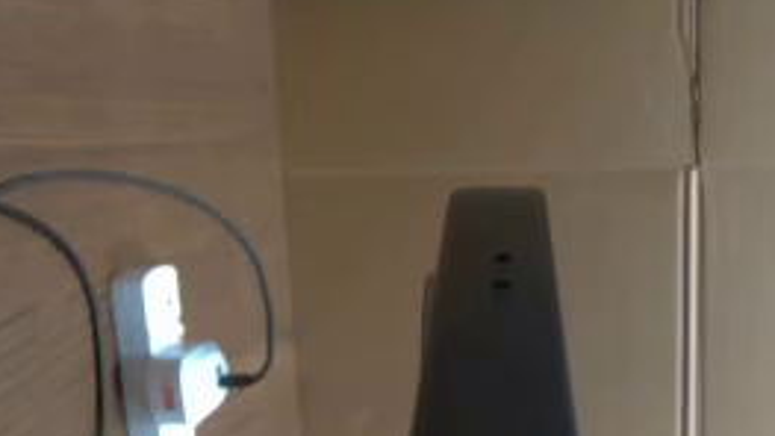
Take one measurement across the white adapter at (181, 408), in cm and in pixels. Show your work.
Physical size ~ 6.2 cm
Edges: (124, 415), (215, 404)
Apparent size = sqrt((215 - 124)**2 + (415 - 404)**2) = 92 px
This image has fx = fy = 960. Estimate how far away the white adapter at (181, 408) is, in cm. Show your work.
Depth = focal length * physical size / apparent size = 960 * 6.2 / 92 = 64.7 cm
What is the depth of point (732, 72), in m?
0.984
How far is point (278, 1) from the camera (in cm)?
100.4
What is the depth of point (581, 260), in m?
1.030
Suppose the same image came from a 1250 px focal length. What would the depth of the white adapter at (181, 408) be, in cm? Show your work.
Depth = focal length * physical size / apparent size = 1250 * 6.2 / 92 = 84.2 cm
